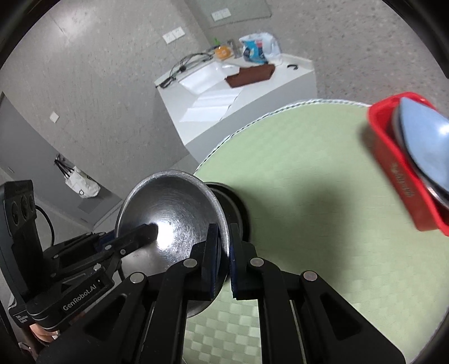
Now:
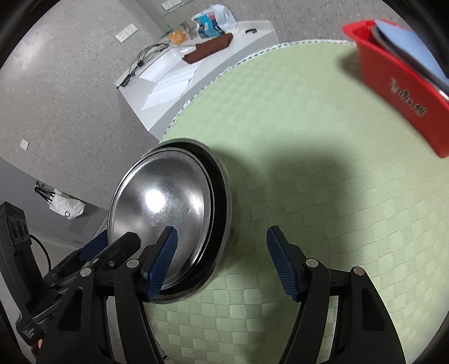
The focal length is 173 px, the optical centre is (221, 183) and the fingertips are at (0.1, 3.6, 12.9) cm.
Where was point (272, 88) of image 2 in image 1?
[299, 147]
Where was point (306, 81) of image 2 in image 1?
[326, 146]
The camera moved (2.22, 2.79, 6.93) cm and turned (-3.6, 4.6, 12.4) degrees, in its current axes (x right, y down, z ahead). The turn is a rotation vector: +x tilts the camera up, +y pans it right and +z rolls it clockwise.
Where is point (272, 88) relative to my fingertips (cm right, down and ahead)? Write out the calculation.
In image 1: (299, 147)
Lens distortion: too large to triangulate
Depth by eye: about 20.6 cm
Right of the camera: about 7.2 cm
Down from the camera: about -13.3 cm
From the fingertips = (right, down, depth) - fingertips = (7.2, -13.3, 20.6) - (0.1, 3.6, 12.9) = (7.1, -16.9, 7.7) cm
Would closing now pinch that exact spot? no
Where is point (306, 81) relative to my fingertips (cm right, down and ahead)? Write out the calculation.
In image 1: (326, 146)
Lens distortion: too large to triangulate
Depth by eye: about 18.5 cm
Right of the camera: about 11.7 cm
Down from the camera: about -14.1 cm
From the fingertips = (right, down, depth) - fingertips = (11.7, -14.1, 18.5) - (0.1, 3.6, 12.9) = (11.6, -17.7, 5.6) cm
Would closing now pinch that exact spot? no
